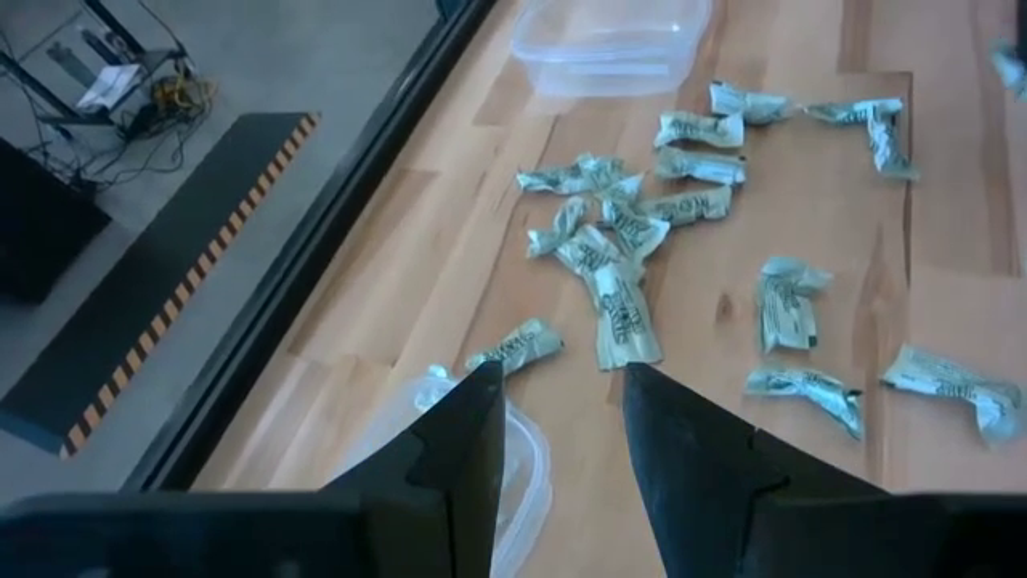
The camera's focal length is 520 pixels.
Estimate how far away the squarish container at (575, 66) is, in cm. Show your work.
Actual size ≈ 13.3 cm
Opposite edges: (512, 48), (695, 48)
Size in the image = 695 - 512 = 183 px
Distance = focal length · actual size / size in the image = 520 · 13.3 / 183 = 37.8 cm
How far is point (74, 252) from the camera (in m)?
2.074
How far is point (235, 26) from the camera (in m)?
2.976
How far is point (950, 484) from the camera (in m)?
0.209
